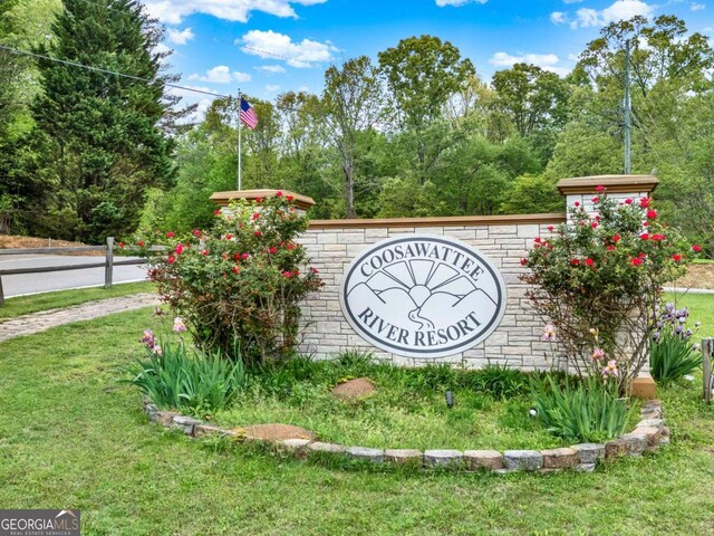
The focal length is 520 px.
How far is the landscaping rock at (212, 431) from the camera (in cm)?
340.4
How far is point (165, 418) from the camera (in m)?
3.680
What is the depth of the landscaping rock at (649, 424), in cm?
345.3
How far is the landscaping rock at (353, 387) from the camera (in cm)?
429.3
